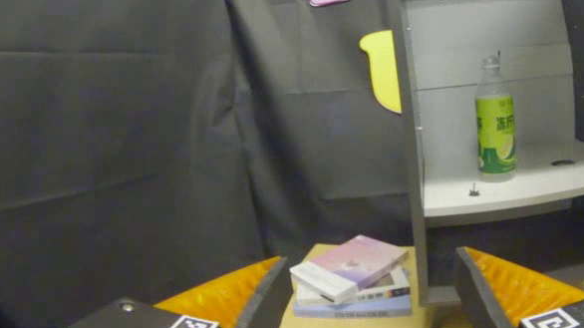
what depth is the grey cabinet near 416,127 at
Answer in cm. Digits only. 39.5
I need the actual distance from the surface at 559,131 to the surface at 348,320, not the on-screen one. Answer in cm. Digits only. 71.7
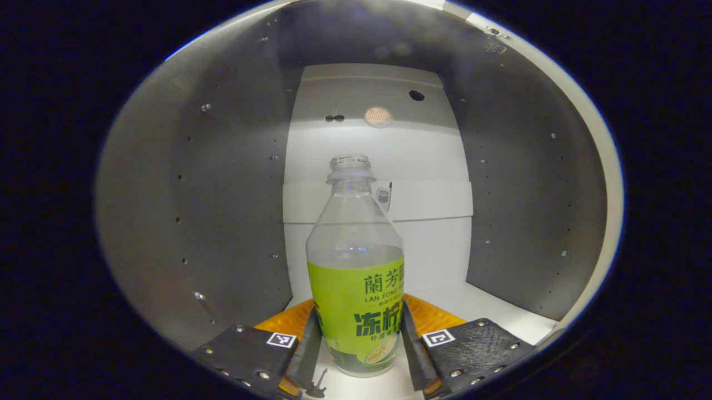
what depth is the surface at 450,323 at
Answer in cm. Digits only. 7.0
I need the actual distance from the surface at 450,323 to the surface at 444,317, not the on-screen one. Answer in cm. Digits only. 0.8
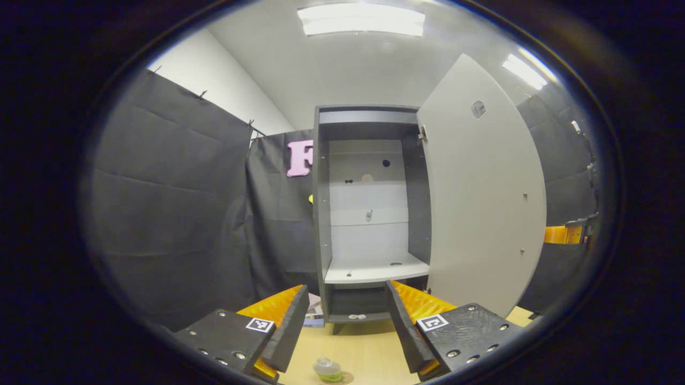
what depth is the surface at 398,120 at
Answer in cm. Digits only. 28.5
I need the actual distance from the surface at 288,136 to the surface at 364,314, not the on-screen one. Answer in cm. Digits only. 76.1
